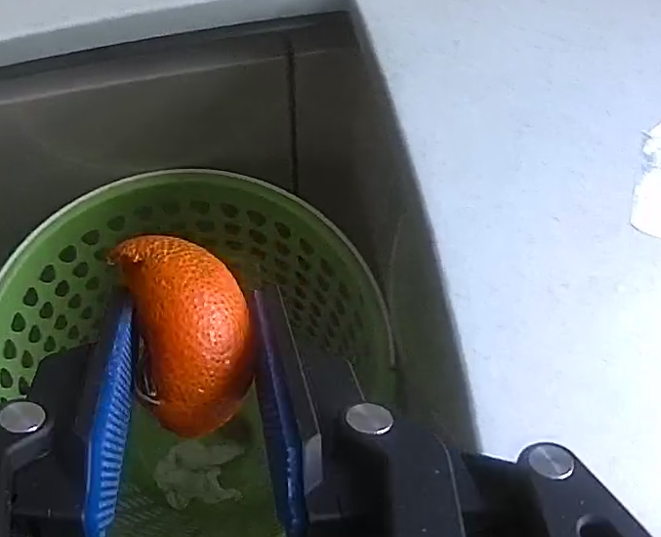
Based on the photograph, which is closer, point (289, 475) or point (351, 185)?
point (289, 475)

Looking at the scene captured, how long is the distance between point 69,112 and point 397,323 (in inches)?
9.13

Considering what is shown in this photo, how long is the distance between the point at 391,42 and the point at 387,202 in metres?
0.099

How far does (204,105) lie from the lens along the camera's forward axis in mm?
345

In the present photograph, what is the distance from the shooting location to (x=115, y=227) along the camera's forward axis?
0.416 metres

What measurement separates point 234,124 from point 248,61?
59 mm

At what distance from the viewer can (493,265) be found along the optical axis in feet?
0.696

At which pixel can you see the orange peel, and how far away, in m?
[194, 332], 0.107 m

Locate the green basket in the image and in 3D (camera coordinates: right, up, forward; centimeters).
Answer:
(37, 284), at (-20.4, -1.7, 39.0)

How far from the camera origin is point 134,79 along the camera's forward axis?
1.013 ft

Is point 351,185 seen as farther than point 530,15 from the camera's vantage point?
Yes

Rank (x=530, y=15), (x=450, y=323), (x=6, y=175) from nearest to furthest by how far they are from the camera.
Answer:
(x=450, y=323) < (x=530, y=15) < (x=6, y=175)

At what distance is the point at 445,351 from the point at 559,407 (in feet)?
0.151

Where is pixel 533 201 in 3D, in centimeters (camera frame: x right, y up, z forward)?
(7.9, 2.3, 22.3)

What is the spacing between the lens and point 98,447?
0.258 ft

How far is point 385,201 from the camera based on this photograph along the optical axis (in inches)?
12.93

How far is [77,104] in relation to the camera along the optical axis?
318 millimetres

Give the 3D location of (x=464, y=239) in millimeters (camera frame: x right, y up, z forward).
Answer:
(49, 9, 216)

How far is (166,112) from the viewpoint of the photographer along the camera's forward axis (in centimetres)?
34.3
